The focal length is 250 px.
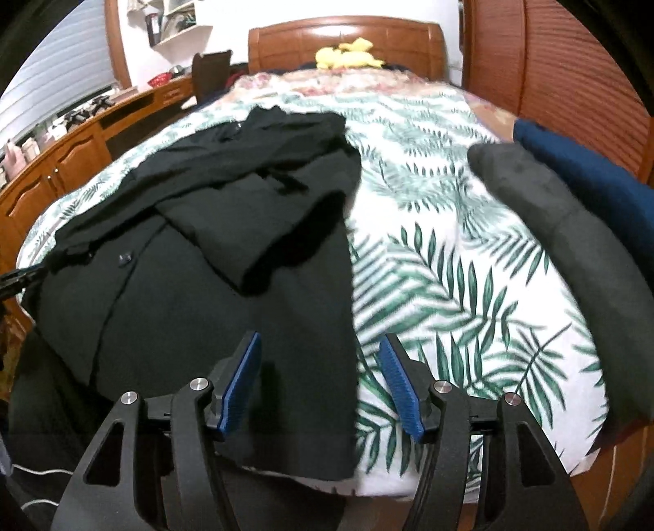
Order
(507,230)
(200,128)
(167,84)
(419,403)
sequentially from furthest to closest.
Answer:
(167,84) > (200,128) > (507,230) > (419,403)

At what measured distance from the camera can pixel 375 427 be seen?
10.2cm

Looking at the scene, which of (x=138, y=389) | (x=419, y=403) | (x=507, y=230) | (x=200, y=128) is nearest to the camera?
(x=419, y=403)

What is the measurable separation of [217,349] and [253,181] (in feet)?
0.677

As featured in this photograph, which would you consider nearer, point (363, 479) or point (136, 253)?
point (363, 479)

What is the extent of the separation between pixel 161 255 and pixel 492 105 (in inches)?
35.47

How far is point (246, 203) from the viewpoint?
0.696 feet

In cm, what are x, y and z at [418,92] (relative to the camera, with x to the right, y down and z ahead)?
(40.2, -73.5, 78.3)

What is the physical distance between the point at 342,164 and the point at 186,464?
31.9cm

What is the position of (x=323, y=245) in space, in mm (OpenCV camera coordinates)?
(2, -19, 176)

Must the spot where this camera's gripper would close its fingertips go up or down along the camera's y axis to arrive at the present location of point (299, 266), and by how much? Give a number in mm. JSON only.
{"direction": "up", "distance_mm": 40}

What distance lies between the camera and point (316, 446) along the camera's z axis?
95 mm

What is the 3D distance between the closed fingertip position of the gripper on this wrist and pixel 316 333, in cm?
0.5

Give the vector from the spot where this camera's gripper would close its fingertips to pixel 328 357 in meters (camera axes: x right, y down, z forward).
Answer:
(0.003, 0.006, -0.009)

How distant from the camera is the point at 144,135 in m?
1.193

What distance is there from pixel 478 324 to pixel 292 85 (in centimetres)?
152.2

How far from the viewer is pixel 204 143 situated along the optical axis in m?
0.442

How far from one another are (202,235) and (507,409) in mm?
210

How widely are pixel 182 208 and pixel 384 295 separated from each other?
0.216m

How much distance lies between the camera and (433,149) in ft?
1.172

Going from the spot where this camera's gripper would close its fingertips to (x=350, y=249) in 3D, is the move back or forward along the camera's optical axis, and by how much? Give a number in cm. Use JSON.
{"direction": "forward", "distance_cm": 5.7}

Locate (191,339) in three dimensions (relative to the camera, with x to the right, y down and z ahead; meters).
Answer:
(-0.081, 0.042, 0.139)

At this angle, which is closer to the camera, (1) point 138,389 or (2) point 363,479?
(2) point 363,479

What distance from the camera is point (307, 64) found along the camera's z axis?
4.187 ft

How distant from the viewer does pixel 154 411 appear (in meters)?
0.061

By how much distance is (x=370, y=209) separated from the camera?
22.8cm

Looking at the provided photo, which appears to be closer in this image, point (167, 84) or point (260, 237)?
point (260, 237)
